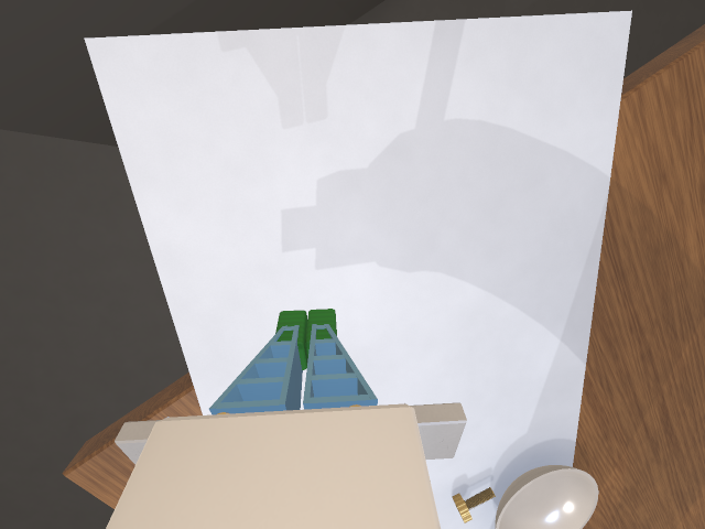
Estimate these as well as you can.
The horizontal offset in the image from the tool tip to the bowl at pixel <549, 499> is 20.4 centimeters to the right.
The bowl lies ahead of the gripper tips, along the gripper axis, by 1.1 centimeters.
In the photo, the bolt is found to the right of the gripper.
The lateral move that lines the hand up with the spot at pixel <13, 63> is 27.4 centimeters to the left.
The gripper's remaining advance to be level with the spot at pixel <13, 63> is 25.5 centimeters.
